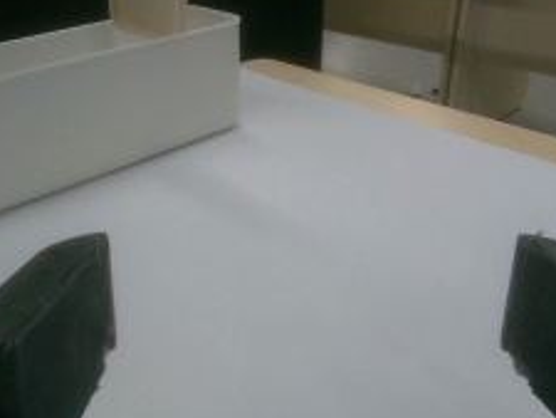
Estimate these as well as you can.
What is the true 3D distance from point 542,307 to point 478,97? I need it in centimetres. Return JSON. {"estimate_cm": 202.2}
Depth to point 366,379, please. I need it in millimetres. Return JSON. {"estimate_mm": 243}
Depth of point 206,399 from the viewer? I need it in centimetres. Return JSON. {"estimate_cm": 23.6}
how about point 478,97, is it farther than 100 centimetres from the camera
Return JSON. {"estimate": true}
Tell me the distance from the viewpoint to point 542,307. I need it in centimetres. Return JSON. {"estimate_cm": 9.0}
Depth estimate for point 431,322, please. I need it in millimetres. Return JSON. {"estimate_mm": 273}
